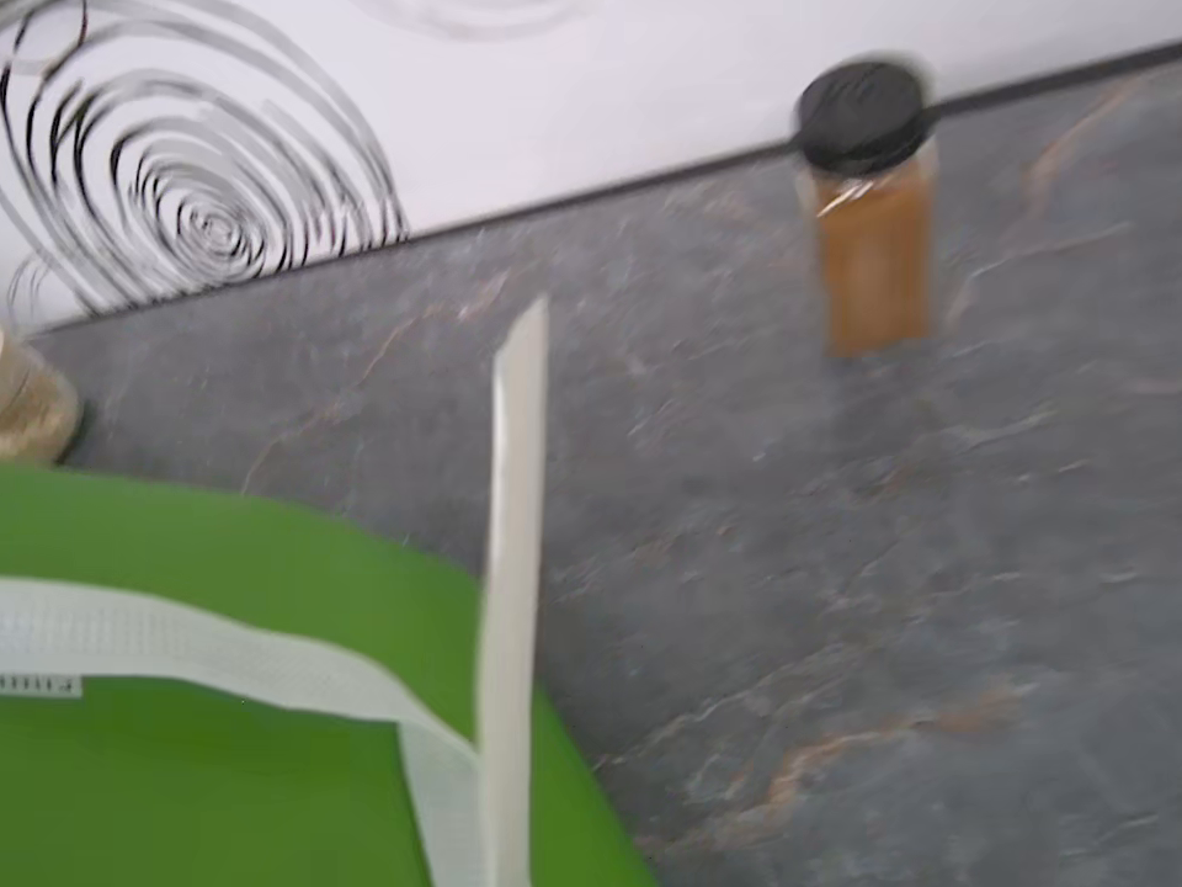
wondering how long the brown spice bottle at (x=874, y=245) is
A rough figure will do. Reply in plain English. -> The span of the brown spice bottle at (x=874, y=245) along its longest direction is 11 centimeters.
